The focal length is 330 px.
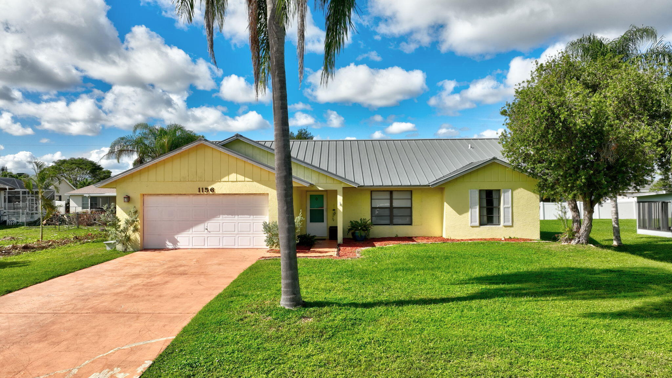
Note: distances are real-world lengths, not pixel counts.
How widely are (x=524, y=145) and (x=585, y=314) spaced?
8645 millimetres

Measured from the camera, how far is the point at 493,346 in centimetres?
467

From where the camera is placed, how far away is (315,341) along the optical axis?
4852 mm

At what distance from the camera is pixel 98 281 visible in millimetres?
8609

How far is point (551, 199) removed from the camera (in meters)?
14.5

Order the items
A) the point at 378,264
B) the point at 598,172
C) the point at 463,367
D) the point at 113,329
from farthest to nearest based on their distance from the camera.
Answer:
the point at 598,172, the point at 378,264, the point at 113,329, the point at 463,367

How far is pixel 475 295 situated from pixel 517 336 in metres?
1.96

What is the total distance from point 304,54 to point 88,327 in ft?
20.3

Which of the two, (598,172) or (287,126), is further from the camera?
(598,172)

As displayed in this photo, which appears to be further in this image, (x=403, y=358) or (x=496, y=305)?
(x=496, y=305)

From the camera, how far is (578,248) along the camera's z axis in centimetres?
1271

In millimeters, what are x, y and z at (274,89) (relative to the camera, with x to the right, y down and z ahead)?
(-1121, -1805, 6066)

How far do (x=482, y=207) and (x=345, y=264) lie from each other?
8.09 meters

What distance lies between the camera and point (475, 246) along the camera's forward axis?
42.1 feet

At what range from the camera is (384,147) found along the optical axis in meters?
19.1

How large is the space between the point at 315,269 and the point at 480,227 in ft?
29.3

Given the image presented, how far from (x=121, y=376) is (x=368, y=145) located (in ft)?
54.8

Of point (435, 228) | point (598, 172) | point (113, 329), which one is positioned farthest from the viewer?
point (435, 228)

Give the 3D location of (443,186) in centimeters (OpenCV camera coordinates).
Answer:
(478, -12, 1493)

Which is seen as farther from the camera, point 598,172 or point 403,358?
point 598,172

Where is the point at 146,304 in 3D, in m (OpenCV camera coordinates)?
(-3.86, 2.35, 6.81)

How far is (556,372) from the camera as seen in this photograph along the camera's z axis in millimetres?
4043

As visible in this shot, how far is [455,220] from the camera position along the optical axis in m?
14.8
